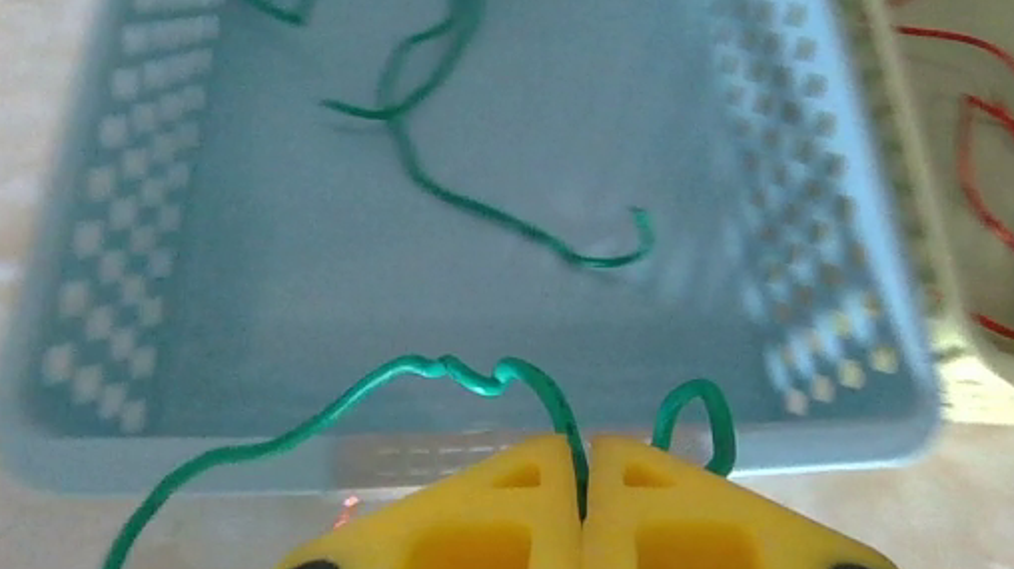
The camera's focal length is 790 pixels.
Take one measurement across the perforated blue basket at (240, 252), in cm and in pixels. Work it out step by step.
True size ≈ 20.8 cm
Edge pixels: (77, 101), (855, 79)
Size in pixels = √((855 − 77)² + (101 − 79)²) = 778 px
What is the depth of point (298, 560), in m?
0.065
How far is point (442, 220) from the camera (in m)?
0.275
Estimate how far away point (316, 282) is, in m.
0.255
